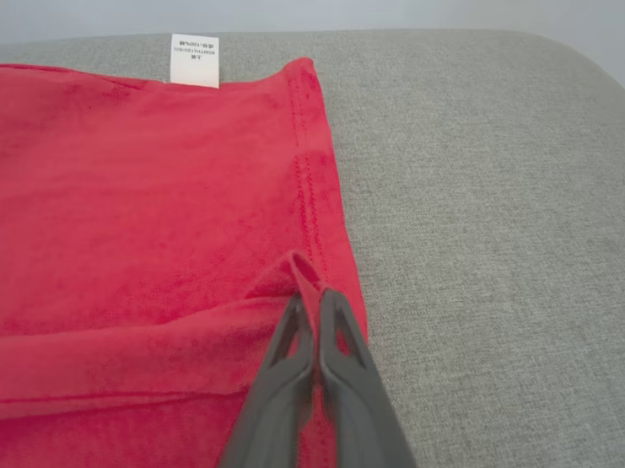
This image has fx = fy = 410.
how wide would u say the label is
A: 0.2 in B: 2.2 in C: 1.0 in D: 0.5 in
C

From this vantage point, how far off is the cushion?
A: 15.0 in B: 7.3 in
B

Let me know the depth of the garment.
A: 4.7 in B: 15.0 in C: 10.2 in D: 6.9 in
D

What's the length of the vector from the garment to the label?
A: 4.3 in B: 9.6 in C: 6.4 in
A

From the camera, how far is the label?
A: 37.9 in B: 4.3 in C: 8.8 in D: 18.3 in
C

